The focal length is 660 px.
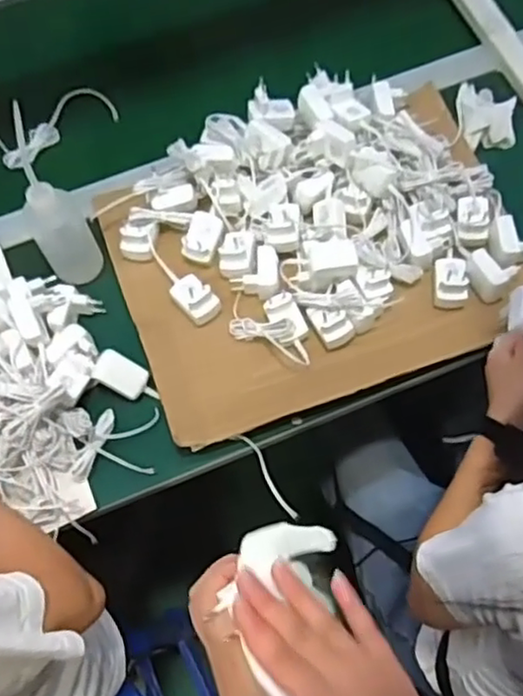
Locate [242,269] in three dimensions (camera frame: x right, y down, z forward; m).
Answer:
(-0.022, -0.094, 0.862)

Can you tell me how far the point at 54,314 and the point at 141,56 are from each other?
57.1 centimetres

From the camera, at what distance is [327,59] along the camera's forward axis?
1.145 meters

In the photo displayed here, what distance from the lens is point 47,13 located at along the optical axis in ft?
4.288

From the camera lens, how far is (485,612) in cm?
49.6

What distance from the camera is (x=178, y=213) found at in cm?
89.9

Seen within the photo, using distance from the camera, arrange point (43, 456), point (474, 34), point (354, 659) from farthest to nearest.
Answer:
1. point (474, 34)
2. point (43, 456)
3. point (354, 659)

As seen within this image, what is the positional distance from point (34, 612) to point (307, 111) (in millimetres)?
701

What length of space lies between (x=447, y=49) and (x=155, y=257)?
55.8 cm

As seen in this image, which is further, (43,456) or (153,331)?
(153,331)

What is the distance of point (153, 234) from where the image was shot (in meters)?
0.896

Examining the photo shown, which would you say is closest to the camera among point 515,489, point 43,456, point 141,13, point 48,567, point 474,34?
point 515,489

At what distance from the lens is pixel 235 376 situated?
0.819 meters

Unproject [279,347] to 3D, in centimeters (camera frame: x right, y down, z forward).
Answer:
(2.2, 0.2, 80.9)

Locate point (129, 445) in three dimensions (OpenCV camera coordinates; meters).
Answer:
(-0.154, 0.117, 0.782)

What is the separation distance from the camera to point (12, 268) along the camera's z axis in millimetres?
919

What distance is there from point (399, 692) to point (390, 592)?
1.661ft

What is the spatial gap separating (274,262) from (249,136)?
0.175 metres

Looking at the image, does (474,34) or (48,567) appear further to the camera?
(474,34)

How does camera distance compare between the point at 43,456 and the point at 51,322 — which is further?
the point at 51,322

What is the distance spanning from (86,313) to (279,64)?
572 mm

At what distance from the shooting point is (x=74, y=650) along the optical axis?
50.7 centimetres

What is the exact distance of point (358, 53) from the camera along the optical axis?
3.692 feet
